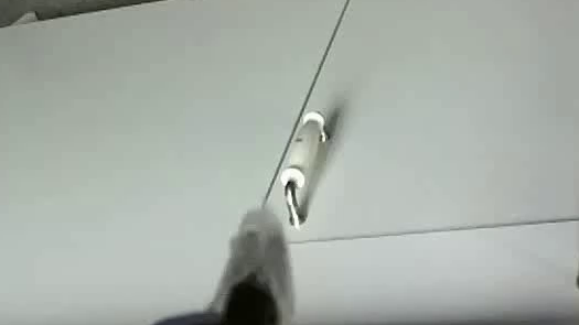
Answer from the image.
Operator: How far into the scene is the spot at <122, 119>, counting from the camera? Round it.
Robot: roughly 32 inches
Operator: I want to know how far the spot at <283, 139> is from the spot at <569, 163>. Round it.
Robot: roughly 10 inches
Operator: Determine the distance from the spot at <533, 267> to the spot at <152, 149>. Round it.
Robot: roughly 15 inches
